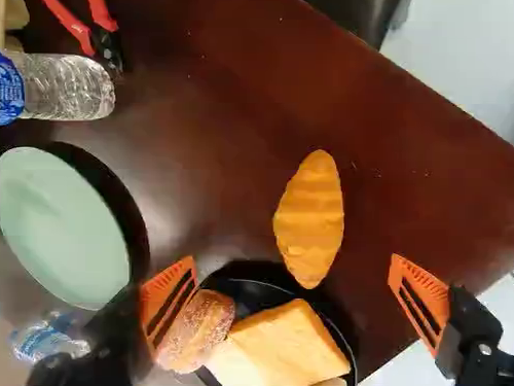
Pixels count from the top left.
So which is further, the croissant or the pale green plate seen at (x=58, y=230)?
The pale green plate
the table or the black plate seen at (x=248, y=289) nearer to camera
The table
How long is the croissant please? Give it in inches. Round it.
Roughly 5 inches
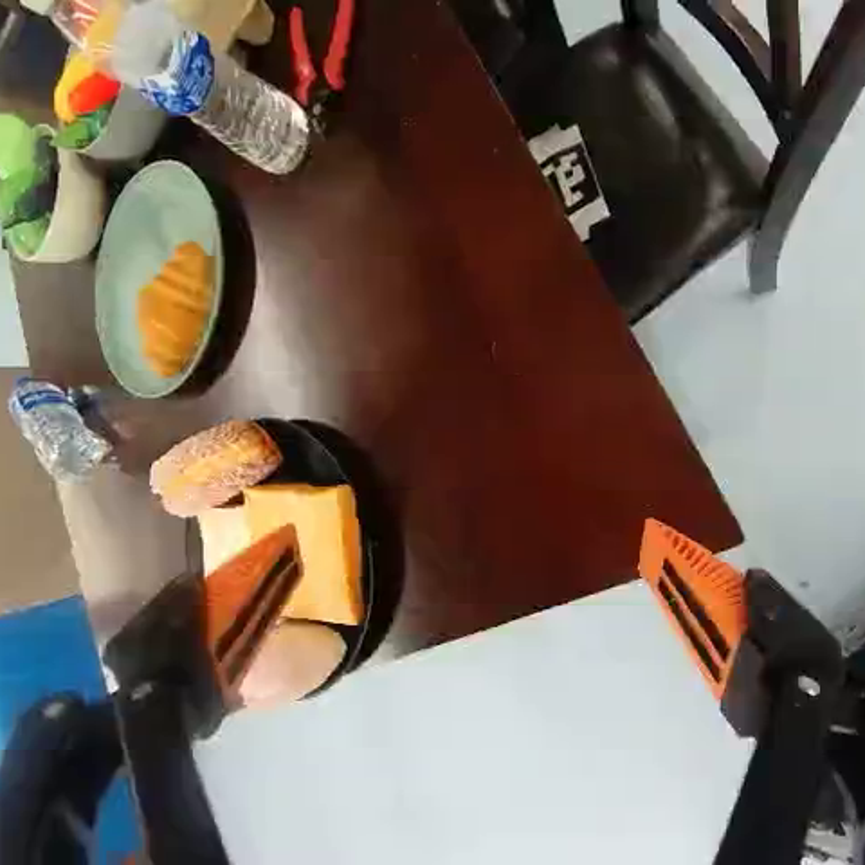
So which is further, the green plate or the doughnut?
The green plate
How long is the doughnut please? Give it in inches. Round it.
Roughly 4 inches
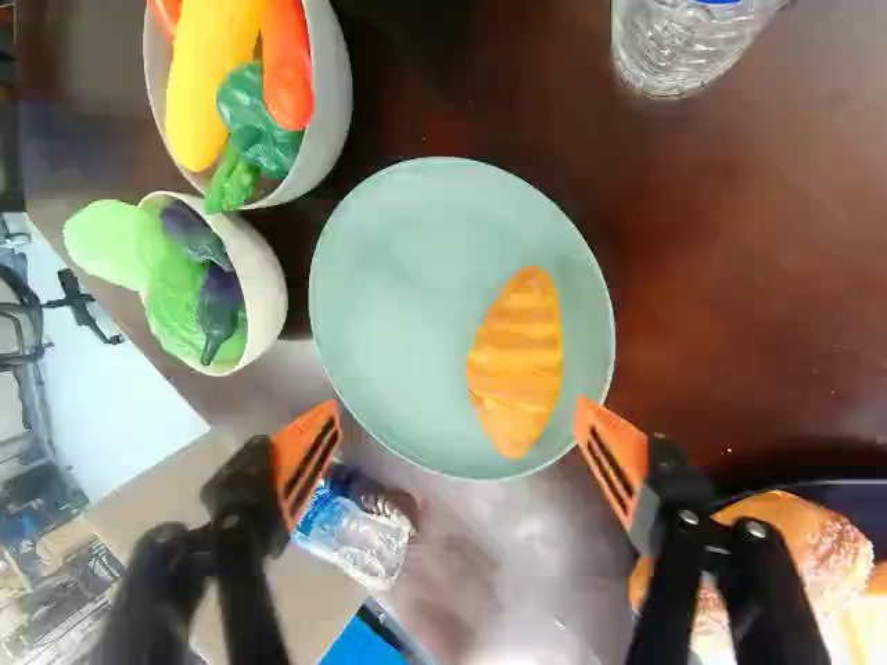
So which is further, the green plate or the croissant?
The green plate
